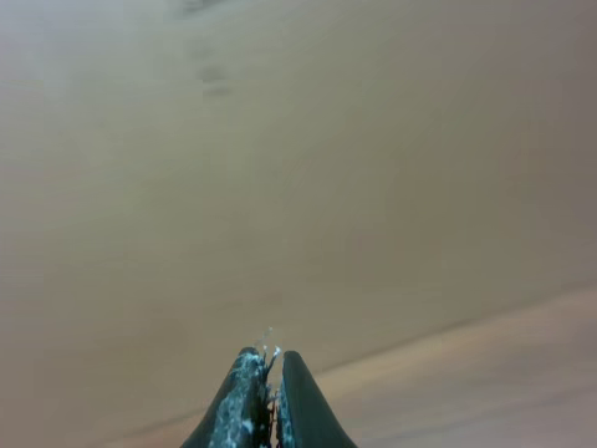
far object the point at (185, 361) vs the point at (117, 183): The point at (185, 361)
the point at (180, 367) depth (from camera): 70.8 cm
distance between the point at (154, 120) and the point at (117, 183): 10.8 cm
